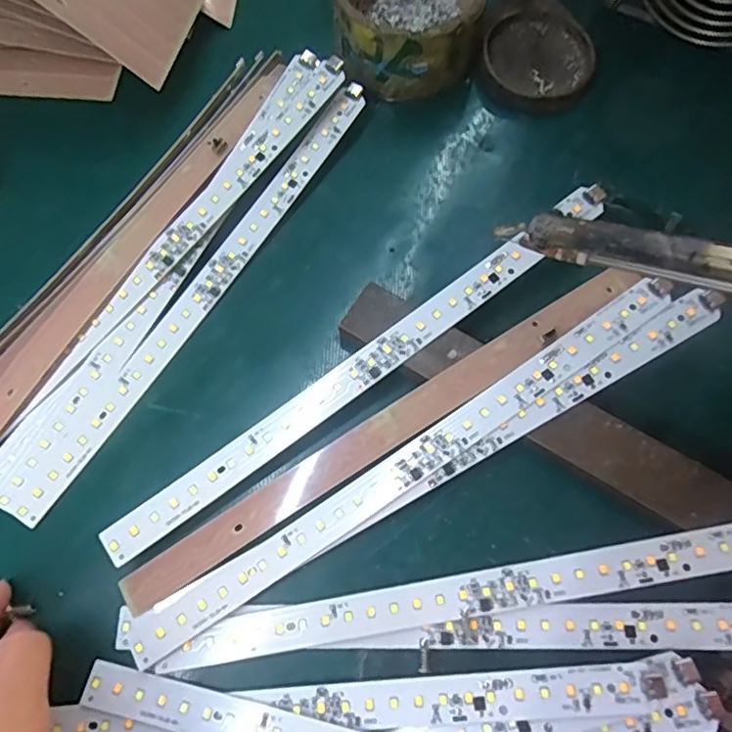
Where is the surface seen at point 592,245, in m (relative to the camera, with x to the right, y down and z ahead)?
(0.088, -0.047, 0.213)

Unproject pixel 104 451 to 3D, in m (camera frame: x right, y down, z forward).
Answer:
(-0.127, 0.042, 0.267)

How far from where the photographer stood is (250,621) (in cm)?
23.6

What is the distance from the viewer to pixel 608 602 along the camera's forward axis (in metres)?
0.23

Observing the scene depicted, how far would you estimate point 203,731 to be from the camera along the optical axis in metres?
0.22

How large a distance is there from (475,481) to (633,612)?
83mm

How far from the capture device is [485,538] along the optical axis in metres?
0.25

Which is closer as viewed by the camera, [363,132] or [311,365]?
[311,365]

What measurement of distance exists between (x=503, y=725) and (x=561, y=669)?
0.03m

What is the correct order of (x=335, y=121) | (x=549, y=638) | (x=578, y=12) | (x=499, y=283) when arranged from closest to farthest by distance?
(x=549, y=638)
(x=499, y=283)
(x=335, y=121)
(x=578, y=12)

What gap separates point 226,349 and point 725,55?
0.34m

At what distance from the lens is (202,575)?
24.2 centimetres

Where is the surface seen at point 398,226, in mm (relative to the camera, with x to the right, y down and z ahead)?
(18, -78, 307)

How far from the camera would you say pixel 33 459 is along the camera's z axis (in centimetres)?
26.3

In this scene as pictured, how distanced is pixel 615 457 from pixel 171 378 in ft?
0.71

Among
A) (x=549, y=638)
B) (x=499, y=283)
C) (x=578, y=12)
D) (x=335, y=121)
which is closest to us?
(x=549, y=638)

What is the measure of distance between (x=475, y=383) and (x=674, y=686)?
143 millimetres

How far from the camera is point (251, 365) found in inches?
11.09

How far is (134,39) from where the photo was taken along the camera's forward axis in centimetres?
30.6

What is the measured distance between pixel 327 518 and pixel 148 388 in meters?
0.11

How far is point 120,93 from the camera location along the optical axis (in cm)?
34.1

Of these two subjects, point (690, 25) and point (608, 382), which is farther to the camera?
point (690, 25)
